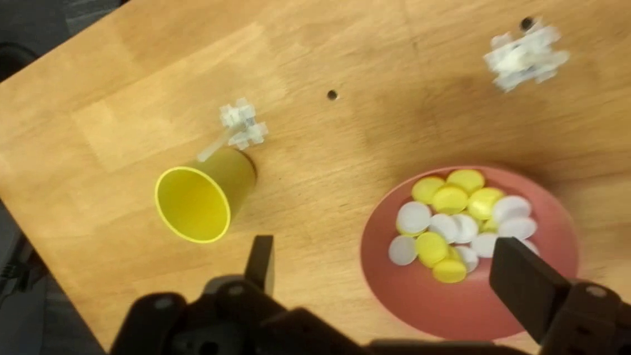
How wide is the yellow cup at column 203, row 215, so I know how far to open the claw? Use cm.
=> Approximately 10 cm.
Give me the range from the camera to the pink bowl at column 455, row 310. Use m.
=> Depth: 0.38 m.
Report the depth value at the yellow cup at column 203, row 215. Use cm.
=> Close to 41 cm.
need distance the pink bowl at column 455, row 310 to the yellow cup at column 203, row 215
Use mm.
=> Roughly 261 mm in a straight line.
